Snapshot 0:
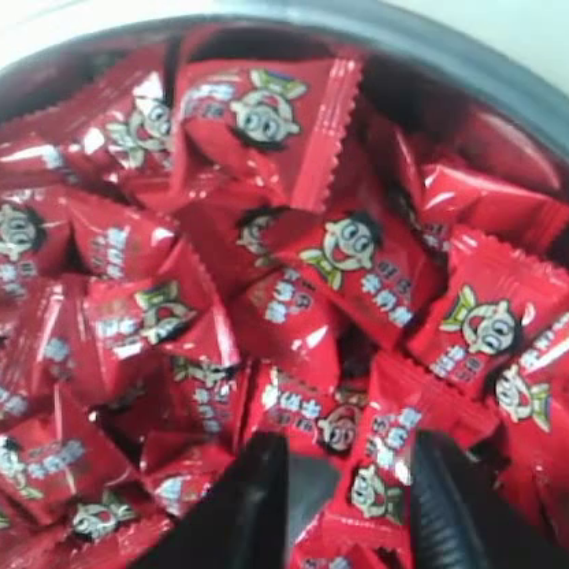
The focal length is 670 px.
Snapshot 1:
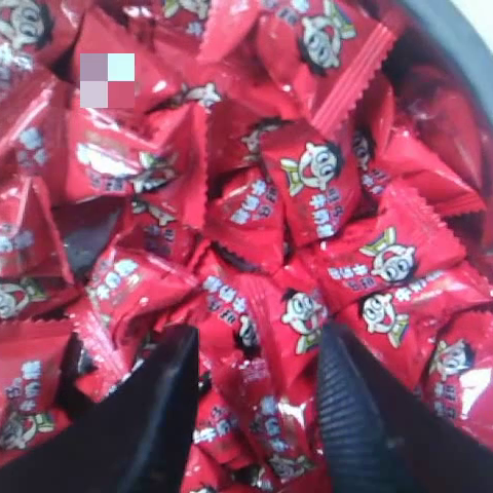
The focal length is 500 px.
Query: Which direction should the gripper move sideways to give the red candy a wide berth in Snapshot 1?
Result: left
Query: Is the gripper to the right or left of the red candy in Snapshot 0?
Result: left
